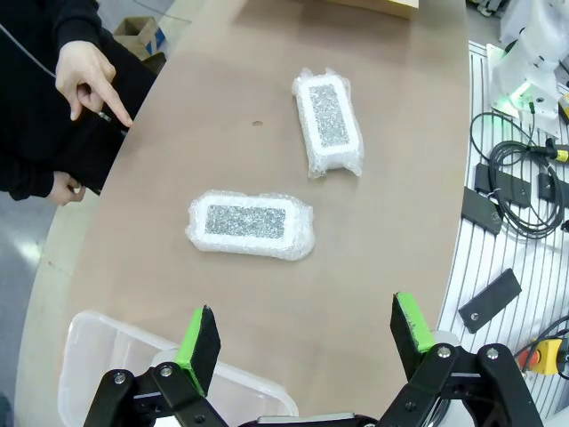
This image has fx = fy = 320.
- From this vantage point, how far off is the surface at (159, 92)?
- About 56.1 cm.
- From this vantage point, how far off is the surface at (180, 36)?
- About 178.8 cm.
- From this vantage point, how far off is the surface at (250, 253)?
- About 43.1 cm.
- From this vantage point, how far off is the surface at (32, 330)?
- About 135.1 cm.
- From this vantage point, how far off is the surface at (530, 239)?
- About 56.8 cm.
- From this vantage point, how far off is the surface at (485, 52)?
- About 68.7 cm.
